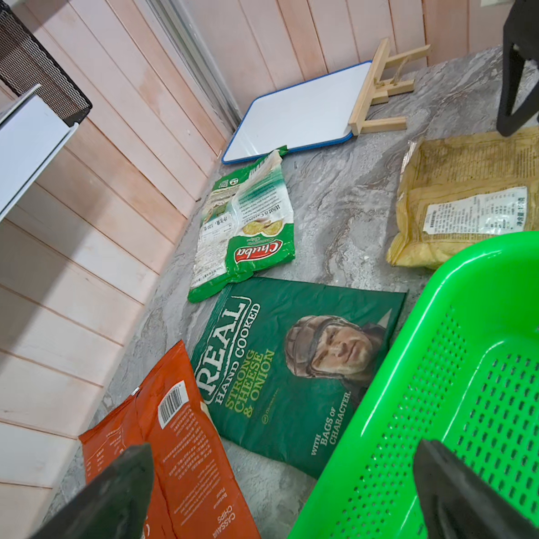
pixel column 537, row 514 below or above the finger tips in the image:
Below.
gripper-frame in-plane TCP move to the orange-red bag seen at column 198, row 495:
Left by 8.4 cm, down by 22.8 cm.
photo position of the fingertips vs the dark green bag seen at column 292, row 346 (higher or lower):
Lower.
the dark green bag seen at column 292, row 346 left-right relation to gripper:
Right.
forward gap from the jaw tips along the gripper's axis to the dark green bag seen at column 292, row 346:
21.6 cm.
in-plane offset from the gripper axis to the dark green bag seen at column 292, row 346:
Right by 1.0 cm, down by 13.3 cm.
